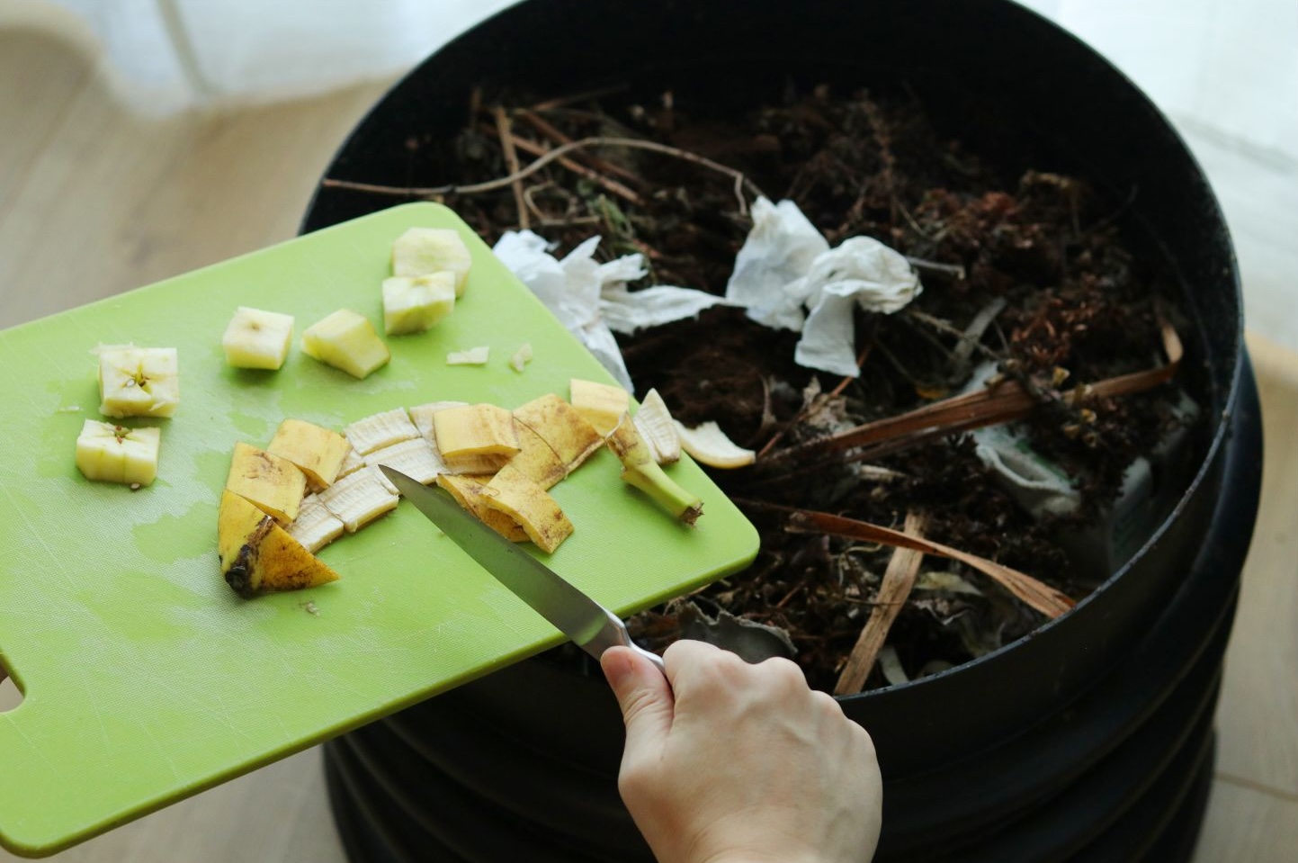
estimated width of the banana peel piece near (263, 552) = 30 mm.
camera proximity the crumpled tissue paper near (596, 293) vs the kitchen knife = The kitchen knife.
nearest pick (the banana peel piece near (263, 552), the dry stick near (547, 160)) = The banana peel piece.
